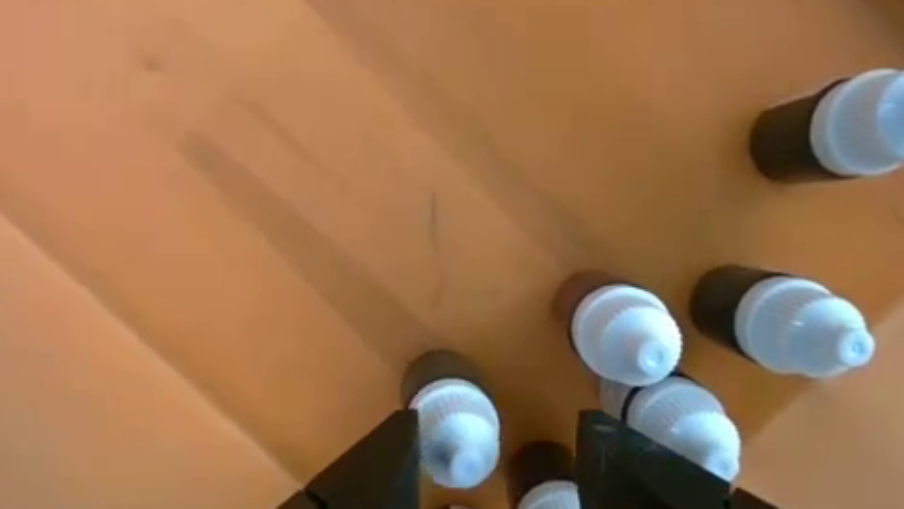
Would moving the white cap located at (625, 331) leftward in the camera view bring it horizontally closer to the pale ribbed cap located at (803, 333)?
no
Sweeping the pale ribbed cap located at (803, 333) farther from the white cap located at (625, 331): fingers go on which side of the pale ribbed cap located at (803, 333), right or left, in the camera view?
left
